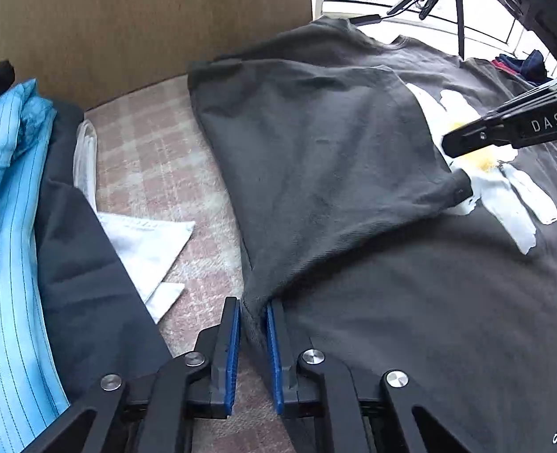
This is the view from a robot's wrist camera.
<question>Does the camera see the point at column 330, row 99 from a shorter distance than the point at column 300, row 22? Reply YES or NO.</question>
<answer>YES</answer>
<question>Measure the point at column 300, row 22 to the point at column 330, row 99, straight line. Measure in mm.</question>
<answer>161 mm</answer>
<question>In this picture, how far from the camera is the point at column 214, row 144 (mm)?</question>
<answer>195 mm</answer>
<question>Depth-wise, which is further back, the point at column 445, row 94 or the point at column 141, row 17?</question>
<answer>the point at column 445, row 94</answer>
